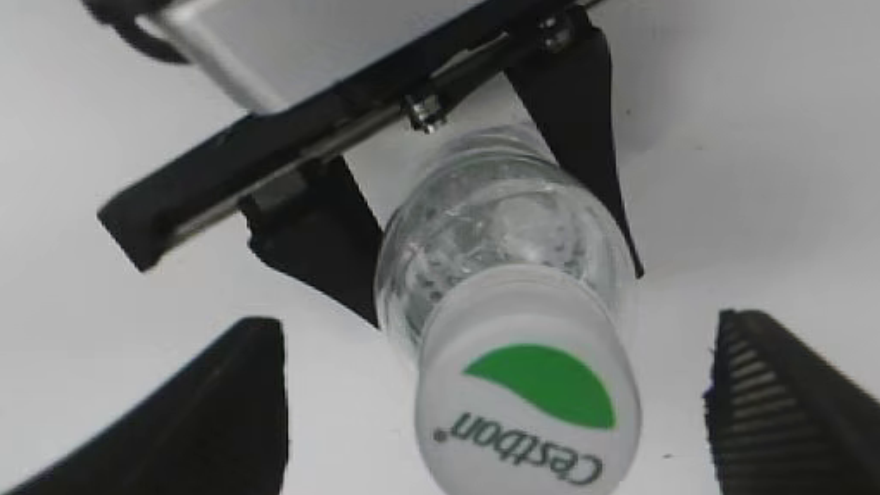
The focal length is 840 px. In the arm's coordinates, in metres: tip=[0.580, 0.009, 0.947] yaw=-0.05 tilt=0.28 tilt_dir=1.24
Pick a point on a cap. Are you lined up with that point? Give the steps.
Cap: at (527, 419)
Spot straight below the gripper: (504, 379)
Error right in the image ≈ 0.001 m
Error up in the image ≈ 0.000 m
Image right, in the arm's axes = (cos(yaw), sin(yaw)) = (cos(-0.05), sin(-0.05)) = (0.999, -0.050)
Image up, in the arm's axes = (-sin(yaw), cos(yaw)) = (0.050, 0.999)
Move = error right × image right + error up × image up = 0.001 × (0.999, -0.050) + 0.000 × (0.050, 0.999) = (0.001, 0.000) m
Target = tip + move = (0.580, 0.009) + (0.001, 0.000) = (0.581, 0.009) m
Distance to move = √(0.001² + 0.000²) = 0.001 m
Lined up (within 0.02 m)? 0.001 < 0.02, so yes
